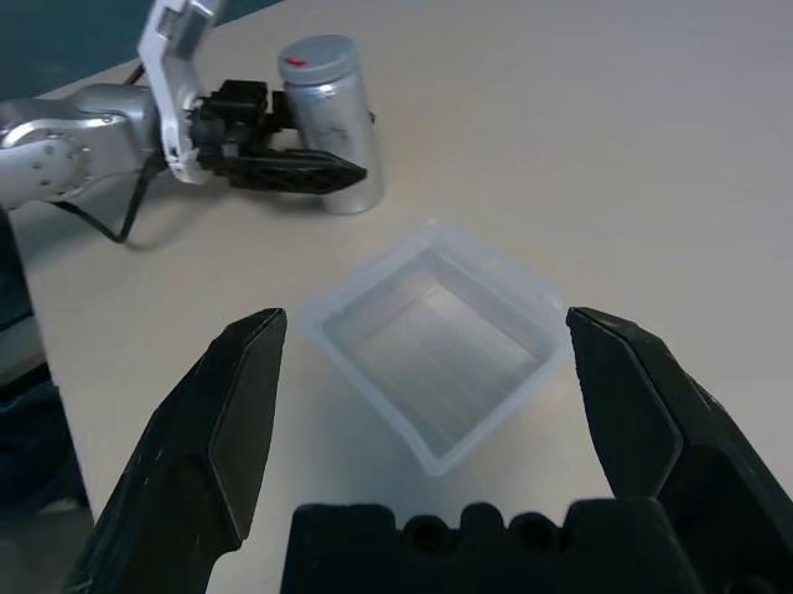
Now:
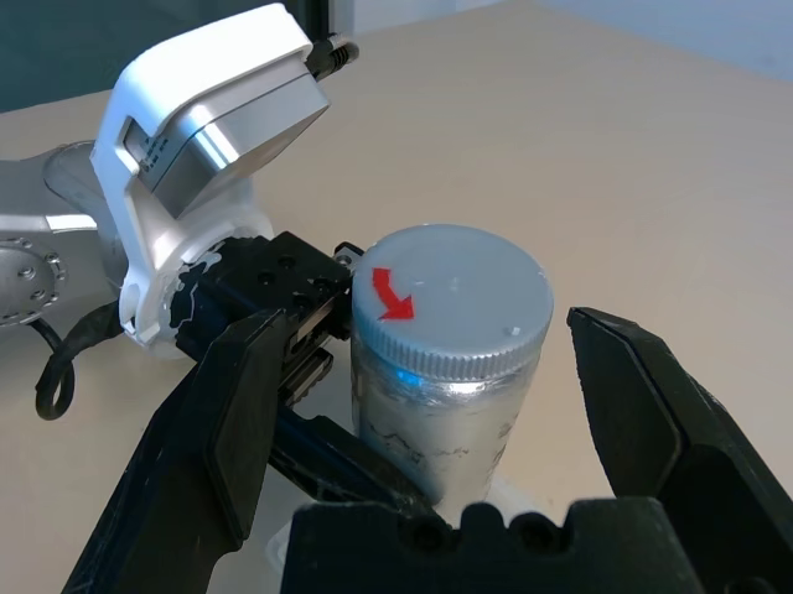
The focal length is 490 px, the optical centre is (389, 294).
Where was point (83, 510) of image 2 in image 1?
[174, 326]
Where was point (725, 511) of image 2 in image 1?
on the gripper
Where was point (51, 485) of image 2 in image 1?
[154, 310]
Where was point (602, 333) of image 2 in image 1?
on the gripper
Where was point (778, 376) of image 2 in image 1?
out of view
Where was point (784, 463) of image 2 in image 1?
out of view
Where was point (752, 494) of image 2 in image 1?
on the gripper
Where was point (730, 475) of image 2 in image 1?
on the gripper
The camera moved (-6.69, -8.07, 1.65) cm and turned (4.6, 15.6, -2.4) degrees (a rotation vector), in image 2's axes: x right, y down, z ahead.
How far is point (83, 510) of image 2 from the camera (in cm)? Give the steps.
Same point in image 1: (174, 326)
Lens distortion: small
With the camera's turn undone = (174, 326) rotated by (-4.6, -15.6, 2.4) degrees = (-17, 362)
Disparity in y = 362 - 510 = -148 px
Pixels from centre = 362 - 294 = 68 px
Depth = (focal length × move down - pixels from centre × move ahead) / disparity = (490 × (-8.07) - 68 × 1.65) / (-148) = (-3954.3 - 112.2) / (-148) = -4066.5 / (-148) = 27.5 cm
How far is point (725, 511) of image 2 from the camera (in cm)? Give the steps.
Same point in image 1: it moves with the camera, so can't triangulate
Depth by eye ≈ 7.3 cm
